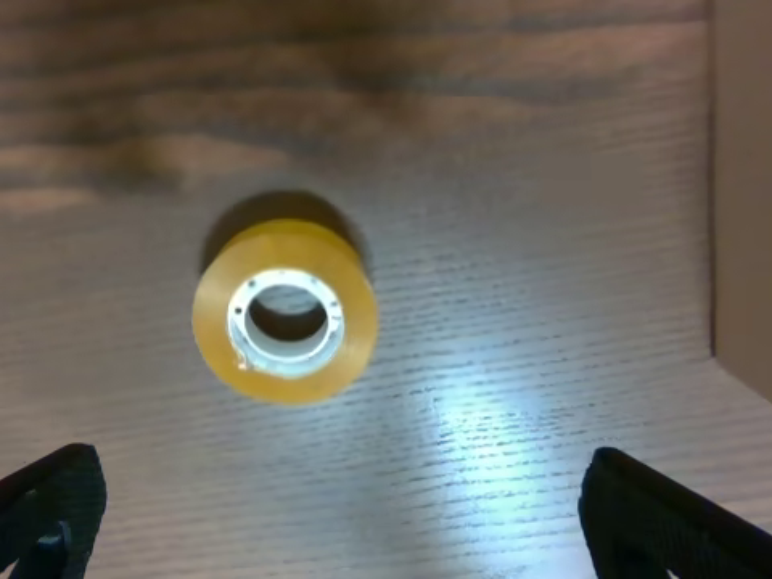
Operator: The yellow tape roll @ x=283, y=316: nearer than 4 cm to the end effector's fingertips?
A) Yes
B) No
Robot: B) No
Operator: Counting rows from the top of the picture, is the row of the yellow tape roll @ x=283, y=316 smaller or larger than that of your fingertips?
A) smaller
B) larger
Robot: A) smaller
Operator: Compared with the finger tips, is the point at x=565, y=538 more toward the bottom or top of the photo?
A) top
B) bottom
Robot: B) bottom
